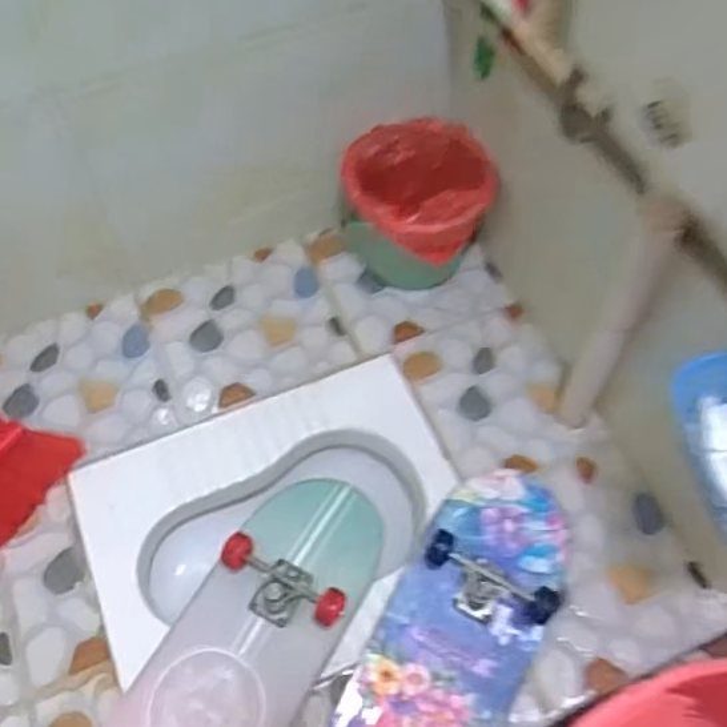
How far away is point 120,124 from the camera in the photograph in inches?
40.72

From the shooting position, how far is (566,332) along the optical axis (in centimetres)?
121.3

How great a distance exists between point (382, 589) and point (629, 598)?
34.3cm

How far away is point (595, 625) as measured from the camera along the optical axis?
1.048 metres

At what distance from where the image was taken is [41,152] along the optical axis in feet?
3.309

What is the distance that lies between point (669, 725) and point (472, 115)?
2.909 feet

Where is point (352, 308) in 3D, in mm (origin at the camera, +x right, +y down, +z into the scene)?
(-19, -93, 1278)

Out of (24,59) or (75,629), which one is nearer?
(24,59)

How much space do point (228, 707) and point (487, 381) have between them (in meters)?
0.609

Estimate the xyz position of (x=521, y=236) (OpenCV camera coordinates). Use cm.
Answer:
(25.8, -20.8, 124.5)

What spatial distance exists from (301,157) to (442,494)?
0.590 meters

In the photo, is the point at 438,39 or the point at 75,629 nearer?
the point at 75,629

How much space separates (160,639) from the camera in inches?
39.65

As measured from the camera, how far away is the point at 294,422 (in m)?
1.192

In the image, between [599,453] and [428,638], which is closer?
[428,638]

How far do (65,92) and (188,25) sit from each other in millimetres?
179

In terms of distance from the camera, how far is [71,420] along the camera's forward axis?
1202mm

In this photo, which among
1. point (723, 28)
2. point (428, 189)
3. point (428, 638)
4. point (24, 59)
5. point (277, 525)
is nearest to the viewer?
point (723, 28)

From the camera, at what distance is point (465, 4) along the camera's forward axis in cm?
107.1

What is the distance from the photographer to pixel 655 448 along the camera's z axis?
1.114m

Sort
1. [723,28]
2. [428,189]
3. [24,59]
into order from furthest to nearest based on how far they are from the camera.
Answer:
[428,189]
[24,59]
[723,28]

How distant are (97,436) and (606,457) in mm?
771

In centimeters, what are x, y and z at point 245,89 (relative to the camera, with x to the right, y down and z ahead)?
(-17.4, -40.3, 112.3)
